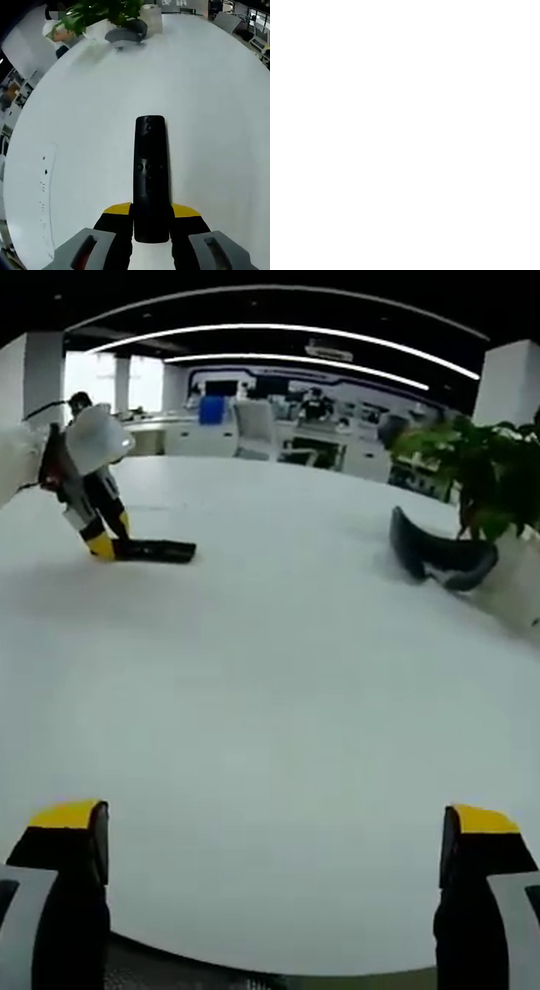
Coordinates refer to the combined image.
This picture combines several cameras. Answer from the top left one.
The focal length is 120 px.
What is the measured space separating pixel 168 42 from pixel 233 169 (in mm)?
381

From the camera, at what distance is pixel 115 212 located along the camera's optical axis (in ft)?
0.267

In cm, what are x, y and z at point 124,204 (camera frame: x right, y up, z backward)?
(-1.2, -6.2, -9.3)

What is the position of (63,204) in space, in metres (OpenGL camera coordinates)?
(-0.135, -0.119, -0.157)

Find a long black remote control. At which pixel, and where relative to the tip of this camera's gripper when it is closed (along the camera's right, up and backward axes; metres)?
(150, 171), offset (0.000, 0.022, 0.003)

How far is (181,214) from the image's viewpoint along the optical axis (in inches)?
2.87

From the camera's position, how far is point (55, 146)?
0.214 metres

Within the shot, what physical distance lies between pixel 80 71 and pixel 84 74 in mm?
38

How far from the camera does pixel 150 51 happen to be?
0.269 meters

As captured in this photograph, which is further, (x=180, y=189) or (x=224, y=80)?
(x=224, y=80)

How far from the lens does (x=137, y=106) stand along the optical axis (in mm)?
192

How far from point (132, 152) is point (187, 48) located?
31.6 cm

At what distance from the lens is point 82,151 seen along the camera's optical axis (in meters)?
0.186

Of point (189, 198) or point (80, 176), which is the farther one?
point (80, 176)

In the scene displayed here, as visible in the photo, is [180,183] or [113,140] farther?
[113,140]

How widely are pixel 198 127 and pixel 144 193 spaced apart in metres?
0.113

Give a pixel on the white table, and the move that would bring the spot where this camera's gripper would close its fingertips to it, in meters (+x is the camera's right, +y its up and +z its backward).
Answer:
(231, 129), offset (0.125, 0.070, -0.013)

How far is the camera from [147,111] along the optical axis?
0.598 ft

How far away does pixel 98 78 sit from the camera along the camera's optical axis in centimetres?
26.7
